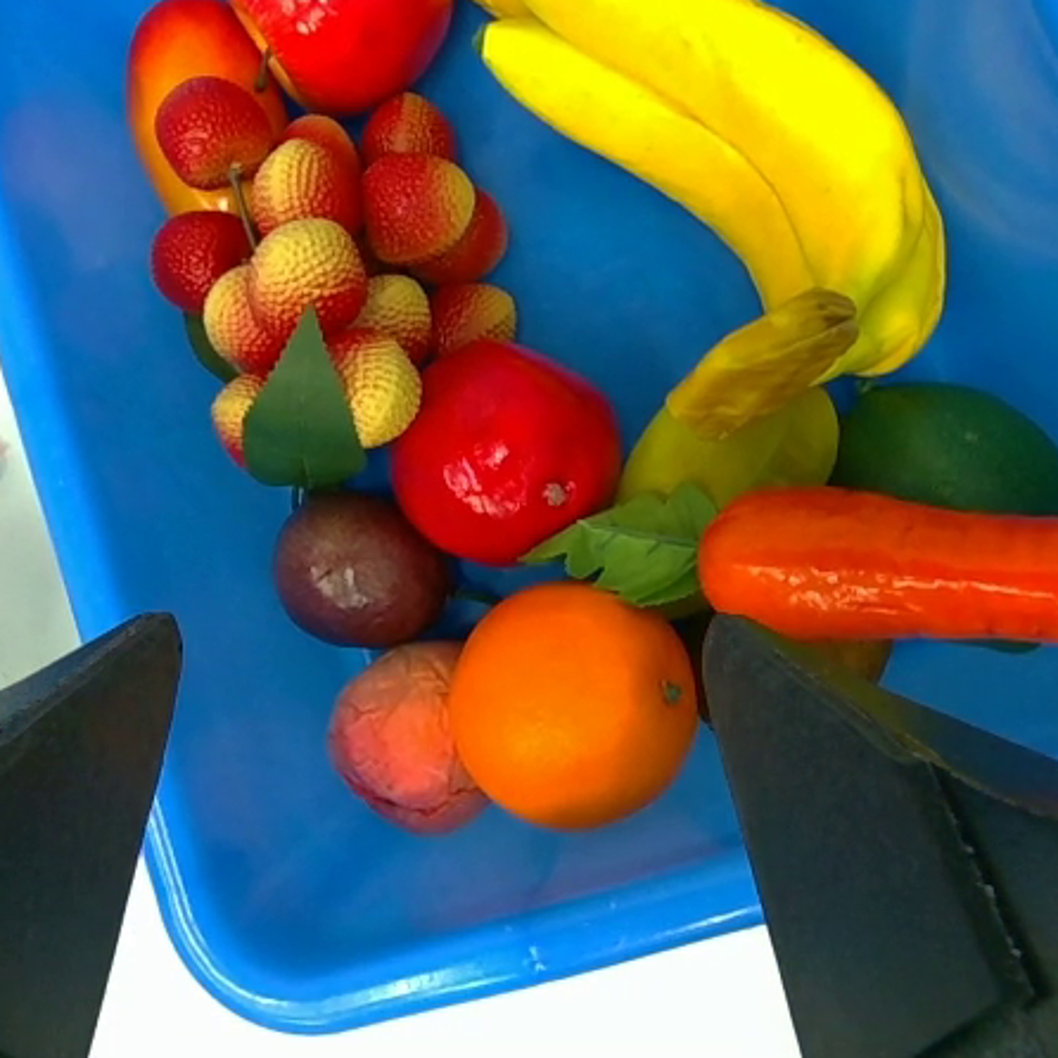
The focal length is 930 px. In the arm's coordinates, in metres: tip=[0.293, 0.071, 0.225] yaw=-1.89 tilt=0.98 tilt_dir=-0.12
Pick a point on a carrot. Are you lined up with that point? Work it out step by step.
Carrot: at (961, 565)
Spot straight below the gripper: (568, 614)
Error right in the picture ≈ 0.101 m
Error up in the picture ≈ 0.012 m
Picture right, in the arm's axes = (cos(yaw), sin(yaw)) = (cos(-1.89), sin(-1.89)) = (-0.314, -0.949)
Picture up, in the arm's axes = (-sin(yaw), cos(yaw)) = (0.949, -0.314)
Move = error right * picture right + error up * picture up = 0.101 * (-0.314, -0.949) + 0.012 * (0.949, -0.314) = (-0.020, -0.100) m
Target = tip + move = (0.293, 0.071) + (-0.020, -0.100) = (0.273, -0.029) m
Distance to move = sqrt((-0.020)^2 + (-0.100)^2) = 0.102 m
Lined up (within 0.02 m)? 0.102 >= 0.02, so no
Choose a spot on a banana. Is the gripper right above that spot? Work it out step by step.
Banana: at (724, 79)
Spot straight below the gripper: (568, 614)
Error right in the picture ≈ 0.050 m
Error up in the picture ≈ 0.165 m
Picture right, in the arm's axes = (cos(yaw), sin(yaw)) = (cos(-1.89), sin(-1.89)) = (-0.314, -0.949)
Picture up, in the arm's axes = (-sin(yaw), cos(yaw)) = (0.949, -0.314)
Move = error right * picture right + error up * picture up = 0.050 * (-0.314, -0.949) + 0.165 * (0.949, -0.314) = (0.141, -0.099) m
Target = tip + move = (0.293, 0.071) + (0.141, -0.099) = (0.434, -0.028) m
Distance to move = sqrt(0.141^2 + (-0.099)^2) = 0.172 m
Lined up (within 0.02 m)? 0.172 >= 0.02, so no
